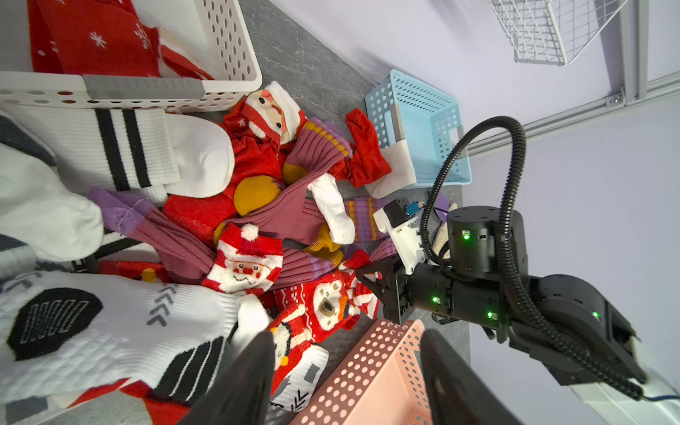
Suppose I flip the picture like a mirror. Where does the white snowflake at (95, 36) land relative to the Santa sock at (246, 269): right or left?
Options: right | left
right
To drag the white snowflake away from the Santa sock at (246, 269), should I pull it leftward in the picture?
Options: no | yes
yes
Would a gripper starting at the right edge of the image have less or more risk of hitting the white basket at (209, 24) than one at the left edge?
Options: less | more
less
